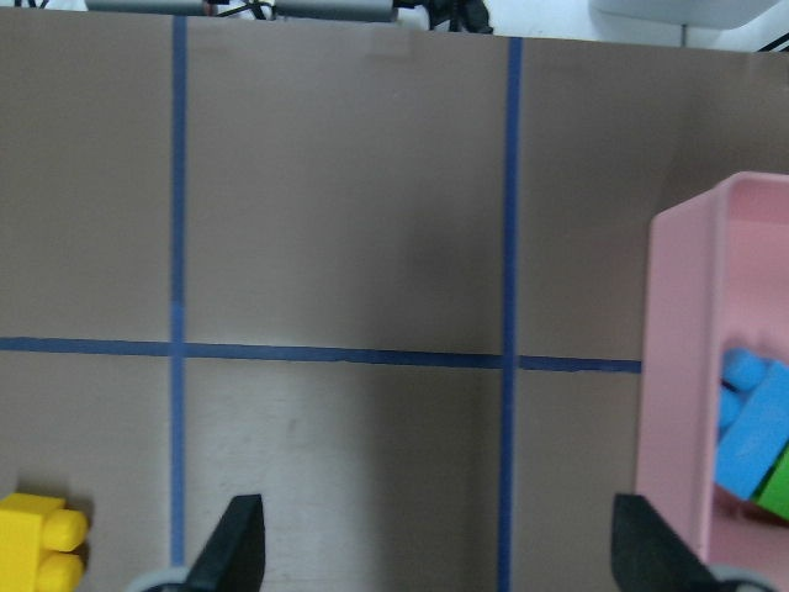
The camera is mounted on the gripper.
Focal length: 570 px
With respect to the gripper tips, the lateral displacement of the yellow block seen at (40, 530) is 25.3 centimeters to the left.
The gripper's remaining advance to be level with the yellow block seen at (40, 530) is 21.0 centimeters.
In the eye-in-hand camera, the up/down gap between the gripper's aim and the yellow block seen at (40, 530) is 12.2 centimeters down.
